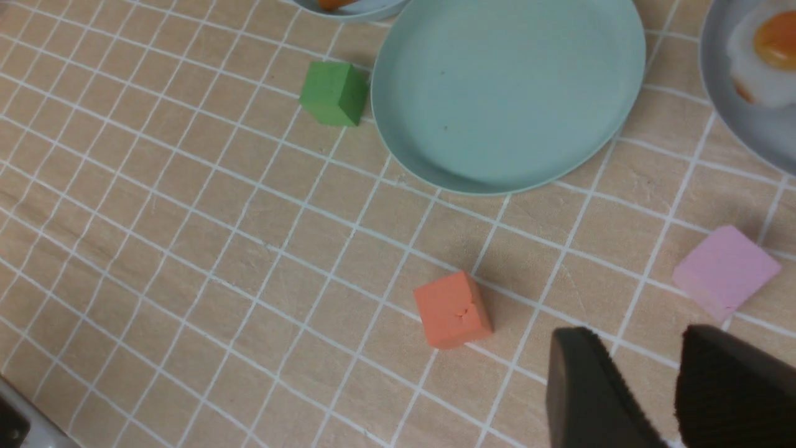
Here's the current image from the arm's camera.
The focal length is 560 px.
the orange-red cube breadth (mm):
38
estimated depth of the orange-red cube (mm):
330
